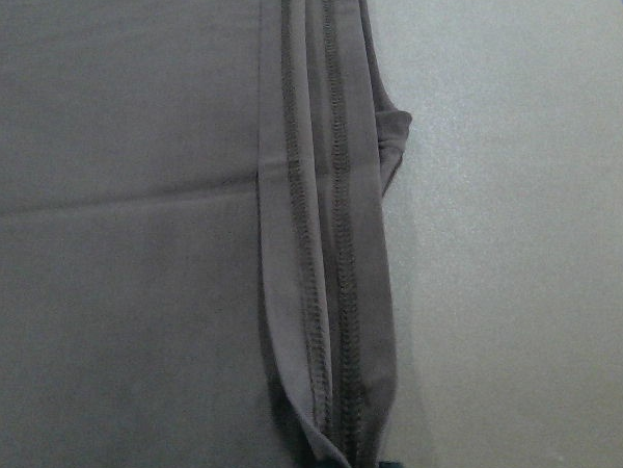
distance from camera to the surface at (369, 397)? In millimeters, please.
174 millimeters or so.
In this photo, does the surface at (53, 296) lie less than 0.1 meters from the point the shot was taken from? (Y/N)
N
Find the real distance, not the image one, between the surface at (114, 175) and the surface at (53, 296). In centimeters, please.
They're about 6 centimeters apart.
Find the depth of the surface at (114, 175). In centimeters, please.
I'd say 23 centimeters.
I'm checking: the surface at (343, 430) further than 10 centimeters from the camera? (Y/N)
Y
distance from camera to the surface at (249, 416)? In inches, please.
It's roughly 7 inches from the lens.
